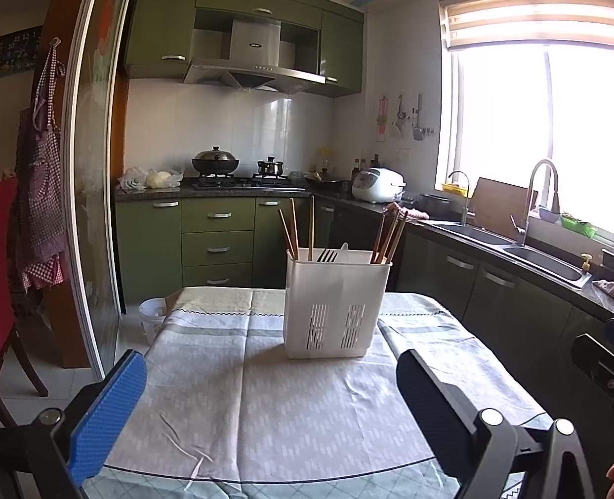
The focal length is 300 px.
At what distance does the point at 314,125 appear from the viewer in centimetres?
254.7

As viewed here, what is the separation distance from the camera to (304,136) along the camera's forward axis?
252.7cm

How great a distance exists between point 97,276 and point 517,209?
2007 millimetres

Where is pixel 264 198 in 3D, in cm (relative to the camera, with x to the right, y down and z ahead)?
(-27.0, -33.2, 193.4)

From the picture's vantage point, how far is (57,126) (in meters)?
0.809

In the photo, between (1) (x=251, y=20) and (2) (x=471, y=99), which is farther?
(1) (x=251, y=20)

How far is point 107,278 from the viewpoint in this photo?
1369mm

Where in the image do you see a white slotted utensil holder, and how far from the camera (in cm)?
(335,303), 42.2 cm

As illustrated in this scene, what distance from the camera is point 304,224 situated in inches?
83.26

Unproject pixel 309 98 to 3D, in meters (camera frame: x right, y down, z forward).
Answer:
(0.056, -1.335, 2.453)

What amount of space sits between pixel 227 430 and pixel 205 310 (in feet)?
0.968

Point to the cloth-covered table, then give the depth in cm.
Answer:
(273,415), 32.7 cm

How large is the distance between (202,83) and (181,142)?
0.505m

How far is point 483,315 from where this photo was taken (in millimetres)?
981

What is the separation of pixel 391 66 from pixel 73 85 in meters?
2.138

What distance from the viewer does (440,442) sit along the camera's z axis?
0.072 meters

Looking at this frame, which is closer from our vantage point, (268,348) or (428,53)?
(268,348)

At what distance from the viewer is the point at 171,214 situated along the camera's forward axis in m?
1.684

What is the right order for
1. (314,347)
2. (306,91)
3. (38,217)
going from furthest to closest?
(306,91), (38,217), (314,347)

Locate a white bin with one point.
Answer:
(155, 315)

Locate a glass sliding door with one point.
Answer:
(96,192)
